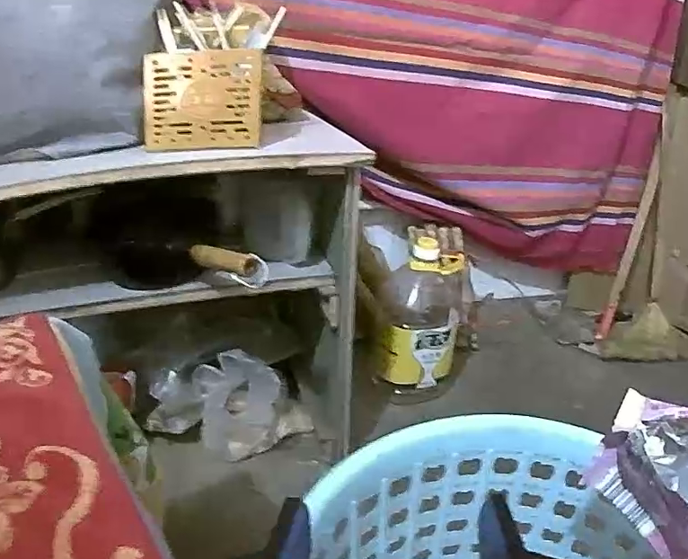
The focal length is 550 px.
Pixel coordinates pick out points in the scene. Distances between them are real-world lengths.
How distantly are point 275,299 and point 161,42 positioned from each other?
22.05 inches

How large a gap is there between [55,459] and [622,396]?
1.244 metres

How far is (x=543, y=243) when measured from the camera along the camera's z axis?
1.383 m

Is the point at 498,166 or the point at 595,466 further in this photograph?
the point at 498,166

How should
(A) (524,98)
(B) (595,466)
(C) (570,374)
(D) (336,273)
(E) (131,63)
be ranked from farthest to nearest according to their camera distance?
(C) (570,374) > (A) (524,98) > (D) (336,273) > (E) (131,63) > (B) (595,466)

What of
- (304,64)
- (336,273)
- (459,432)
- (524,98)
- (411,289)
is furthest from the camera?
(524,98)

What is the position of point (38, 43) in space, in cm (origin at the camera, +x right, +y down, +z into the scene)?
(-41.1, -33.3, 61.8)

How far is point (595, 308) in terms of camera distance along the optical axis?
59.11 inches

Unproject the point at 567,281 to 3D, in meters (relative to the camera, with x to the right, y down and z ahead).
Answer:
(0.662, -0.008, 1.567)

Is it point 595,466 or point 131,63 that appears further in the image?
point 131,63

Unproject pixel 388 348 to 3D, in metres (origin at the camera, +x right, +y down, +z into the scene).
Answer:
(0.088, 0.135, 1.092)

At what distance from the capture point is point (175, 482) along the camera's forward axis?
0.889m

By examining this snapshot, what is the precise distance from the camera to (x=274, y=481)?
0.911 m

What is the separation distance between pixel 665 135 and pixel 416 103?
0.809 m

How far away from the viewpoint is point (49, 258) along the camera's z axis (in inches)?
33.92

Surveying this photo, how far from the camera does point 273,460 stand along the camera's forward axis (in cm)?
95.2

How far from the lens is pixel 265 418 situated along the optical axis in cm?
95.3

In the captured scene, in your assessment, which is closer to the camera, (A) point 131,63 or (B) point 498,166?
(A) point 131,63

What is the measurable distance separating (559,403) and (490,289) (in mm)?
436

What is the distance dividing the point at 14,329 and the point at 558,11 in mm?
1200

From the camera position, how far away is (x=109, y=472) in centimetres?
27.6

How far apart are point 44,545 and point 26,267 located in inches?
29.04

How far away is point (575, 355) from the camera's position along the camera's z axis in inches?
52.78
